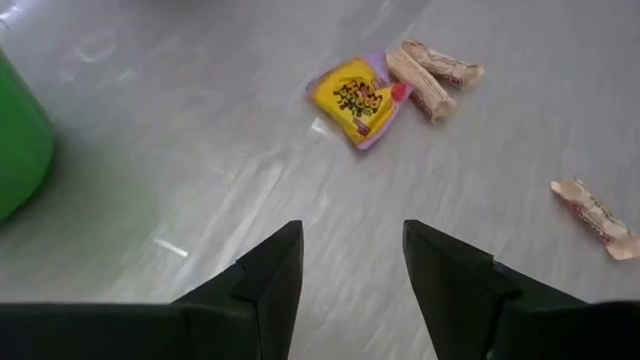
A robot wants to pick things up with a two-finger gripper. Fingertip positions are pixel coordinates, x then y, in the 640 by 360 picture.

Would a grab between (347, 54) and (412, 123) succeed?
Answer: Yes

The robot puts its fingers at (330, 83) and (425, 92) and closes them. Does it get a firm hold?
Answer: No

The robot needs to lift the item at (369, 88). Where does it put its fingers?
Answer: [[348, 58], [404, 127]]

